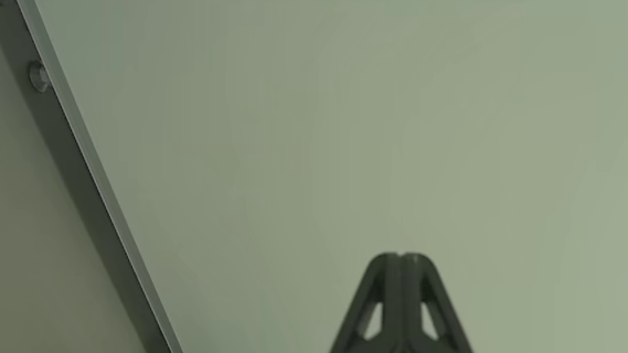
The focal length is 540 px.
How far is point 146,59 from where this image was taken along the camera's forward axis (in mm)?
629

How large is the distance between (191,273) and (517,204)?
454 mm

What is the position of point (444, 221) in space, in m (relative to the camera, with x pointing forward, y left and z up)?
(0.651, -0.163, -0.054)

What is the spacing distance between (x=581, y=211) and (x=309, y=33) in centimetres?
36.6

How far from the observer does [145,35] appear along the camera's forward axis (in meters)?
0.614

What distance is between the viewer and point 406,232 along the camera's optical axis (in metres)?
0.672

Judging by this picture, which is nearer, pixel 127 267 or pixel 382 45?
pixel 382 45

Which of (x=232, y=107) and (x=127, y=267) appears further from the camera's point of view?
(x=127, y=267)

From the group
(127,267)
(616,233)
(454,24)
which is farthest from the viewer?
(127,267)

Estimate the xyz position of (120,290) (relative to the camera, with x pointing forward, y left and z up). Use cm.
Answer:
(86.9, 29.4, -17.8)

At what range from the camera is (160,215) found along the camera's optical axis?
0.737m

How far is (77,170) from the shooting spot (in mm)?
795

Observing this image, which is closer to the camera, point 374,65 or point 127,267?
point 374,65

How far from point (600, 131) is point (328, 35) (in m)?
0.303

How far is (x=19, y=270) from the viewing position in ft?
2.229

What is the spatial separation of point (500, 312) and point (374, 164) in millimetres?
284

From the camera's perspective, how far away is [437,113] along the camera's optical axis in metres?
0.584

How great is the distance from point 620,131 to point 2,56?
0.699 m

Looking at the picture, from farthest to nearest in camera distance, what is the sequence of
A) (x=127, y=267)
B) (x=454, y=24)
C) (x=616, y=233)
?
1. (x=127, y=267)
2. (x=616, y=233)
3. (x=454, y=24)

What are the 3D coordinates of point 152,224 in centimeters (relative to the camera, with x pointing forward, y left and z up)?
(74.8, 20.8, -6.5)

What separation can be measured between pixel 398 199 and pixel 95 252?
459 millimetres

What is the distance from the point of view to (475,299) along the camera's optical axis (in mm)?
703

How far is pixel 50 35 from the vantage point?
640 mm
